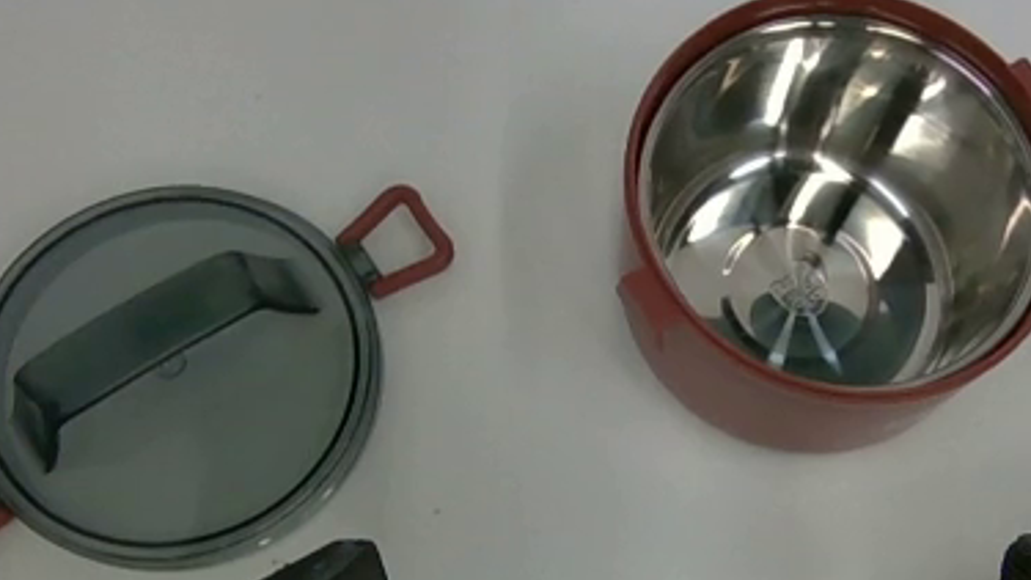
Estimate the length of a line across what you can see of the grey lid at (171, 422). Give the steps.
True size ≈ 14.1 cm
Opposite edges: (171, 188), (171, 562)
Apparent size = 562 - 188 = 374 px
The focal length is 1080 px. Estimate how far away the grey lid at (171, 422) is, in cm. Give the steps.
Distance from the camera = focal length × true size / apparent size = 1080 × 14.1 / 374 = 40.7 cm
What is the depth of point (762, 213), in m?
0.425
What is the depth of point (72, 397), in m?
0.349
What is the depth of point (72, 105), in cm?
42.1
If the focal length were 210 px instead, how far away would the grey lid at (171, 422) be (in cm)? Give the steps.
Distance from the camera = focal length × true size / apparent size = 210 × 14.1 / 374 = 7.9 cm
